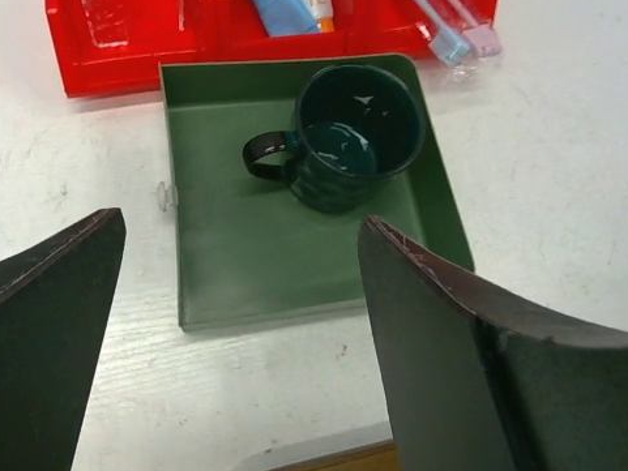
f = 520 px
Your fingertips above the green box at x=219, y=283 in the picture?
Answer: yes
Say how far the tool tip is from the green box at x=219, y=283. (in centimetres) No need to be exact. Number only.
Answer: 23
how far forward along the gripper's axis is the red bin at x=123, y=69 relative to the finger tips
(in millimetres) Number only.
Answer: 223
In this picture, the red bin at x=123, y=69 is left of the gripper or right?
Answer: left
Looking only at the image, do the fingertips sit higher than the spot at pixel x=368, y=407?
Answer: yes
